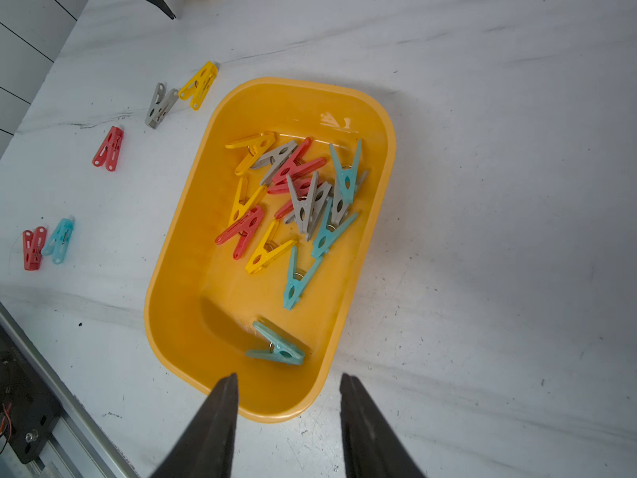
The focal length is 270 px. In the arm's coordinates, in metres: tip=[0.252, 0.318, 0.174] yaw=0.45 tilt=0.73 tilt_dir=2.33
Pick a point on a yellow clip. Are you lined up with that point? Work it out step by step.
Yellow clip: pixel (199, 83)
Where the gripper would land, going straight down: (328, 351)
Gap right in the image ≈ -0.161 m
Gap up in the image ≈ 0.278 m
Image right, in the arm's axes = (cos(yaw), sin(yaw)) = (cos(0.45), sin(0.45)) = (0.900, 0.435)
Image up, in the arm's axes = (-sin(yaw), cos(yaw)) = (-0.435, 0.900)
Move = gap right × image right + gap up × image up = -0.161 × (0.900, 0.435) + 0.278 × (-0.435, 0.900) = (-0.266, 0.180) m
Goal = tip + move = (0.252, 0.318) + (-0.266, 0.180) = (-0.014, 0.498) m
Distance to move = √((-0.266)² + 0.180²) = 0.321 m
Lined up (within 0.02 m)? 0.321 ≥ 0.02, so no
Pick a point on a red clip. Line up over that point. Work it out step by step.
Red clip: pixel (111, 145)
Where the gripper would land, going straight down: (328, 351)
Gap right in the image ≈ -0.291 m
Gap up in the image ≈ 0.221 m
Image right, in the arm's axes = (cos(yaw), sin(yaw)) = (cos(0.45), sin(0.45)) = (0.900, 0.435)
Image up, in the arm's axes = (-sin(yaw), cos(yaw)) = (-0.435, 0.900)
Move = gap right × image right + gap up × image up = -0.291 × (0.900, 0.435) + 0.221 × (-0.435, 0.900) = (-0.358, 0.072) m
Goal = tip + move = (0.252, 0.318) + (-0.358, 0.072) = (-0.106, 0.390) m
Distance to move = √((-0.358)² + 0.072²) = 0.365 m
Already lined up (within 0.02 m)? 0.365 ≥ 0.02, so no
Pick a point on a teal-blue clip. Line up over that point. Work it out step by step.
Teal-blue clip: pixel (55, 247)
Where the gripper would land, going straight down: (328, 351)
Gap right in the image ≈ -0.365 m
Gap up in the image ≈ 0.095 m
Image right, in the arm's axes = (cos(yaw), sin(yaw)) = (cos(0.45), sin(0.45)) = (0.900, 0.435)
Image up, in the arm's axes = (-sin(yaw), cos(yaw)) = (-0.435, 0.900)
Move = gap right × image right + gap up × image up = -0.365 × (0.900, 0.435) + 0.095 × (-0.435, 0.900) = (-0.370, -0.073) m
Goal = tip + move = (0.252, 0.318) + (-0.370, -0.073) = (-0.118, 0.245) m
Distance to move = √((-0.370)² + (-0.073)²) = 0.377 m
Already lined up (within 0.02 m)? 0.377 ≥ 0.02, so no
